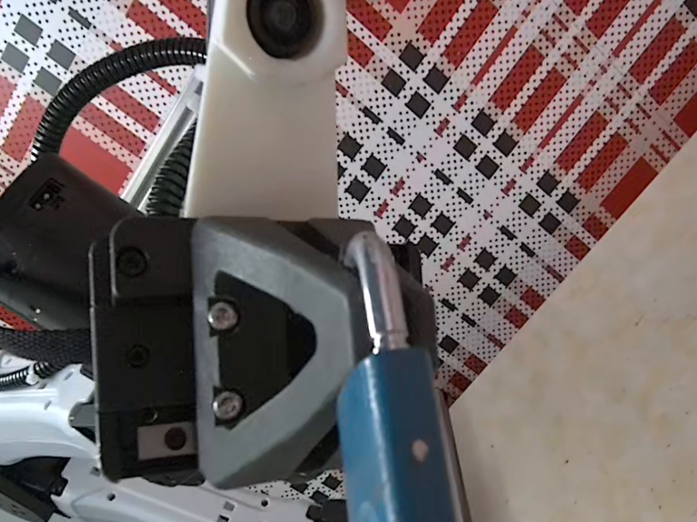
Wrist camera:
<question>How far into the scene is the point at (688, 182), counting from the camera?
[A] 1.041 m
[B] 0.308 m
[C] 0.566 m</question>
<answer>[C] 0.566 m</answer>
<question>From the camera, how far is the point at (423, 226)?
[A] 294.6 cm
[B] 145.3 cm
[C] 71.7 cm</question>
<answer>[C] 71.7 cm</answer>
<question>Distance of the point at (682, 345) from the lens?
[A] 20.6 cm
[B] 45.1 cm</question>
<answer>[B] 45.1 cm</answer>
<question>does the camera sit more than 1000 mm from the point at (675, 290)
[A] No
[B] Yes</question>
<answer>[A] No</answer>
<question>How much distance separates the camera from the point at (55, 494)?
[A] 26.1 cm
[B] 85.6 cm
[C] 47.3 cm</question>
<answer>[C] 47.3 cm</answer>
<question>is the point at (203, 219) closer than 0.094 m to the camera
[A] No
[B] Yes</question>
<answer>[A] No</answer>
